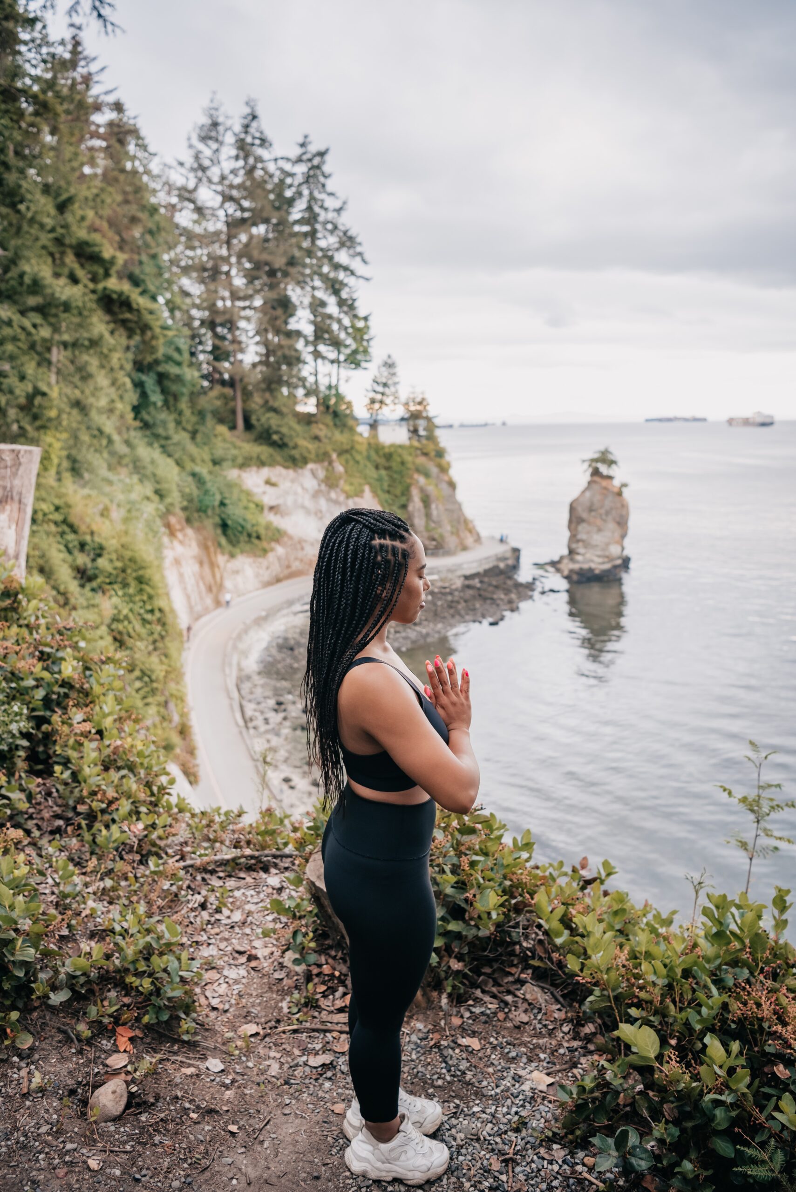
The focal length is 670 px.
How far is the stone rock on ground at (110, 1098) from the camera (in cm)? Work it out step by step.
Opposite edges: (110, 1080), (110, 1120)
True size ≈ 15.8 cm
Apparent size = 1120 − 1080 = 40 px
Distance from the camera = focal length × true size / apparent size = 670 × 15.8 / 40 = 264.6 cm
